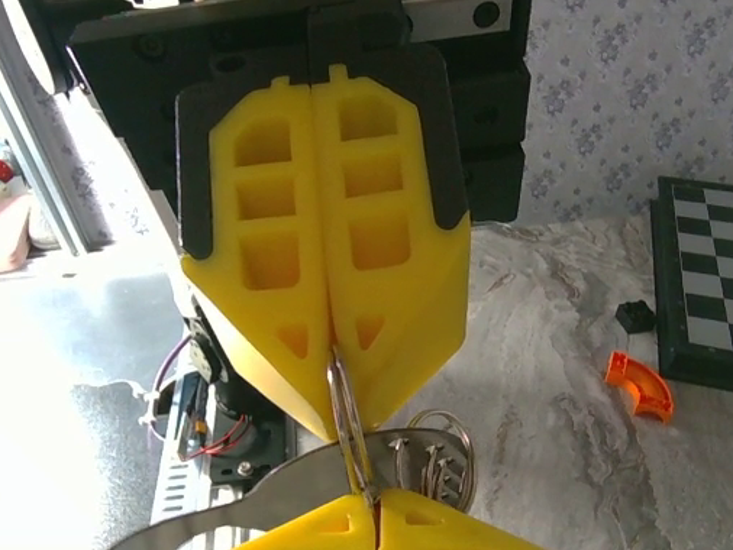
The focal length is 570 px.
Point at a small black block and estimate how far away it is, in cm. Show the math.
Position in the image: (635, 314)
Endpoints: (618, 319), (654, 315)
Size in pixels = √((654 − 618)² + (319 − 315)²) = 36 px
Physical size ≈ 4.0 cm
Distance = focal length × physical size ÷ size in pixels = 570 × 4.0 ÷ 36 = 63.3 cm
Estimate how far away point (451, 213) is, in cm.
9.6
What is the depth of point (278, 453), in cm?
53.6
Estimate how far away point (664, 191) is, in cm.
78.6
